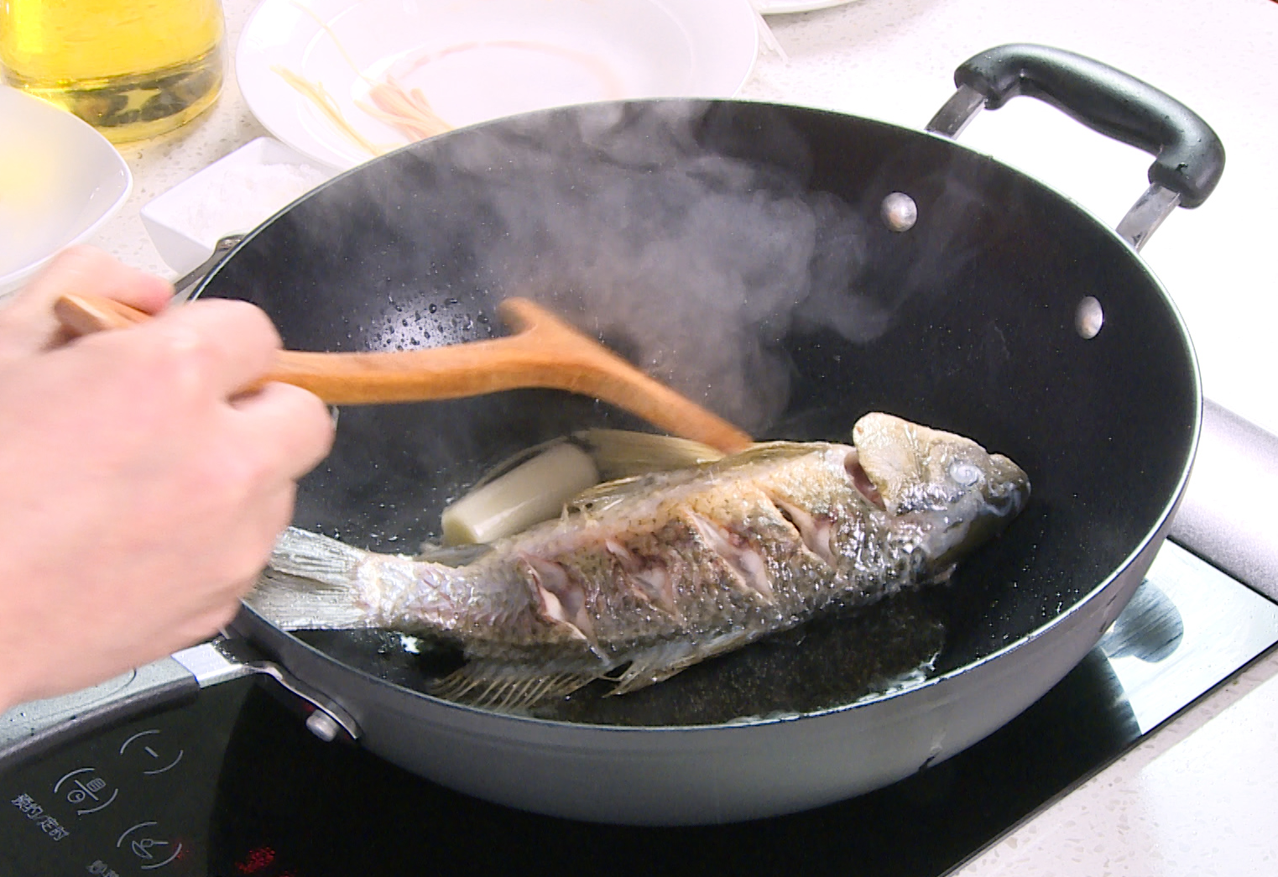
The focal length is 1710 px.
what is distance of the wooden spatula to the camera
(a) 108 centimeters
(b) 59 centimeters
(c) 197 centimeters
b
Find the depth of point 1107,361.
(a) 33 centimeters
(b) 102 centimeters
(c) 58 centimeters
c
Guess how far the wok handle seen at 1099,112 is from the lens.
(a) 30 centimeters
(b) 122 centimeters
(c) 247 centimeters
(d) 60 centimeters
d
